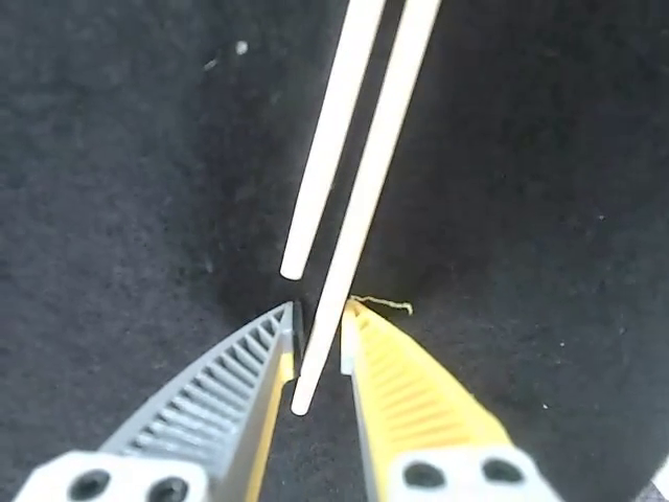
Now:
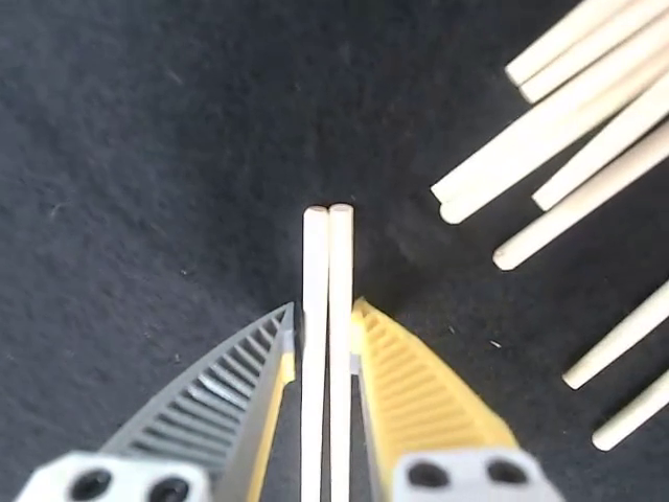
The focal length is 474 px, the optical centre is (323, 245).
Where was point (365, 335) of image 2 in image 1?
moved
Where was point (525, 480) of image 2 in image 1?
on the gripper
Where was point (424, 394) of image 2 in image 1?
moved
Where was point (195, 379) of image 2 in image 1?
on the gripper
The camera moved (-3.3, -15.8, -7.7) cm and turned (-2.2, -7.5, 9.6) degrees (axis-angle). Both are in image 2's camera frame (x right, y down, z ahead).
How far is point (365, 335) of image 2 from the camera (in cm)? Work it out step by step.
Same point in image 1: it moved, so can't triangulate
Depth by eye ≈ 11.1 cm
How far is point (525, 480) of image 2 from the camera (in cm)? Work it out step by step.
Same point in image 1: it moves with the camera, so can't triangulate
Depth by eye ≈ 7.2 cm
